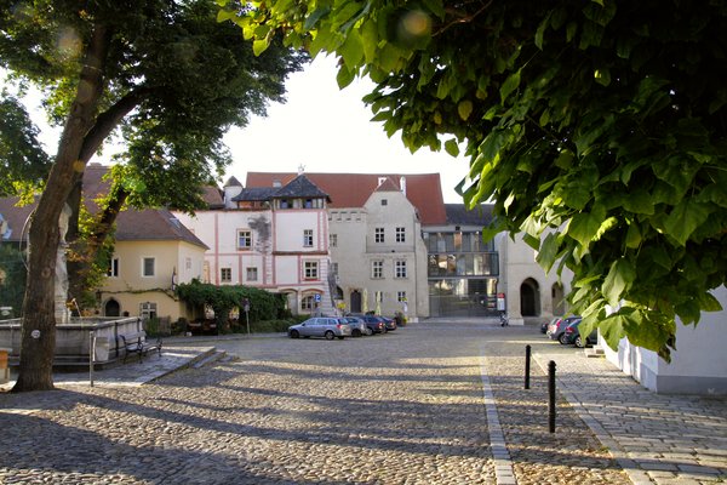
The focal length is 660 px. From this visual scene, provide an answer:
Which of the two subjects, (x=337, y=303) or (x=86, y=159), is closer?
(x=86, y=159)

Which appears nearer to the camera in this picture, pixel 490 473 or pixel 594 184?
pixel 594 184

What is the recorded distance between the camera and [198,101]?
1575 centimetres

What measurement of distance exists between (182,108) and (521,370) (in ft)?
37.8

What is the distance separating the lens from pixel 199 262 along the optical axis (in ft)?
171

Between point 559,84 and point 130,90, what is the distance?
1646 cm

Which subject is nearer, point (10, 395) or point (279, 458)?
point (279, 458)

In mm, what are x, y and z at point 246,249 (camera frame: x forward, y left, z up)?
(58719, 10464, -596)

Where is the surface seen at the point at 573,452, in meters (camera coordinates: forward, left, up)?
(8.09, -2.59, -2.59)

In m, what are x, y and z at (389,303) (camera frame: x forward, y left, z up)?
(68.12, -2.70, -6.35)

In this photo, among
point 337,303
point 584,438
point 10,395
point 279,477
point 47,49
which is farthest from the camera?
point 337,303

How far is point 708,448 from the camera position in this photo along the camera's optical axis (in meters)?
8.03

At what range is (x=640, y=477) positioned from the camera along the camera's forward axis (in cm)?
678

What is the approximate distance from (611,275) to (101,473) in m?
6.42

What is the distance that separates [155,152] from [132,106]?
34.2ft

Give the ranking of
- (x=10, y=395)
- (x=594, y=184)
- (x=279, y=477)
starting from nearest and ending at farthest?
(x=594, y=184) < (x=279, y=477) < (x=10, y=395)

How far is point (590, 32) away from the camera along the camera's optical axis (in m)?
3.07

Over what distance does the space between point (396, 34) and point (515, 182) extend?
4.59ft

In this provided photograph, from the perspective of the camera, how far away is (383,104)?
445 cm

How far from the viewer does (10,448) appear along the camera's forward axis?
841 cm

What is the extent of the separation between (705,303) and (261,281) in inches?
2215

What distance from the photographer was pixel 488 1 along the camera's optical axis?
360cm

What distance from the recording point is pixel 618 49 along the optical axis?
311cm
